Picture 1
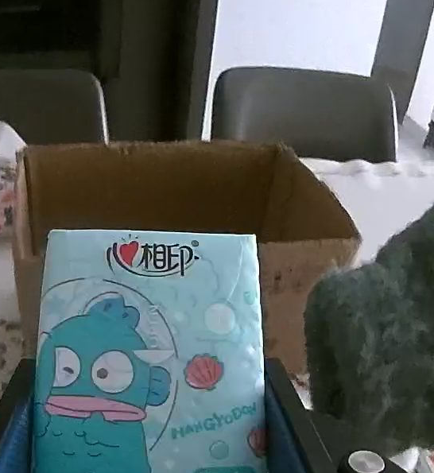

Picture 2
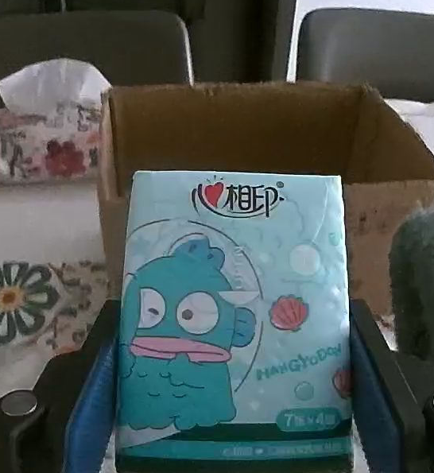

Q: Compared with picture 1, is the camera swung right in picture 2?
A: no
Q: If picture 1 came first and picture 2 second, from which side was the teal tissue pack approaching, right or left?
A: left
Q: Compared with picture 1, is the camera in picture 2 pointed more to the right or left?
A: left
